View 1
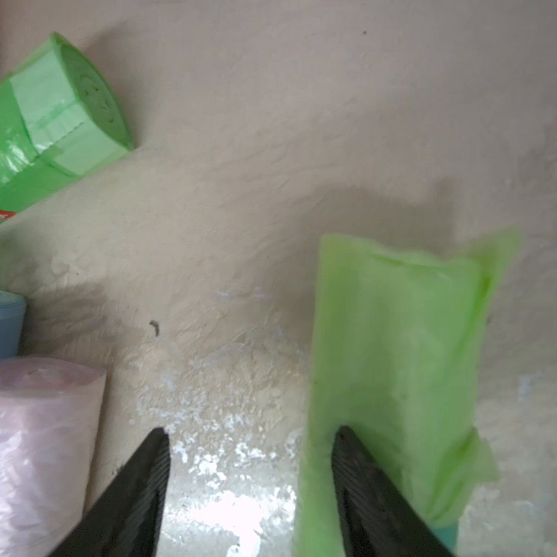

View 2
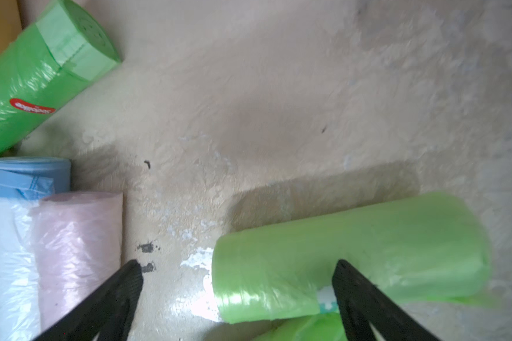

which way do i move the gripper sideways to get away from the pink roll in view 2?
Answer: right
